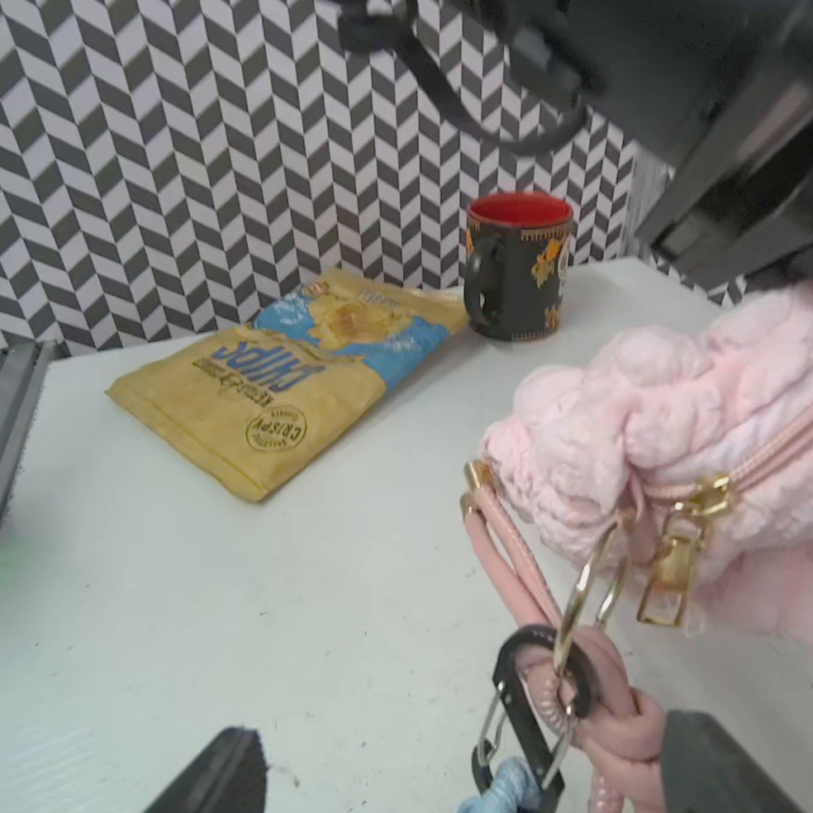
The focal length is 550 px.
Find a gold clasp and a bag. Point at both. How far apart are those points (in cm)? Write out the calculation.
Gold clasp: pixel (691, 516), depth ≈ 13.3 cm
Bag: pixel (266, 389), depth ≈ 44.1 cm
Offset across the image ≈ 18.4 cm
Depth offset = 44.1 − 13.3 = 30.8 cm
Straight-line distance = √(offset across the image² + depth offset²) = √(18.4² + 30.8²) = 35.9 cm
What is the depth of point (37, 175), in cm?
48.5
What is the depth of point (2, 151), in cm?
46.8
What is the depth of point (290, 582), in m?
0.33
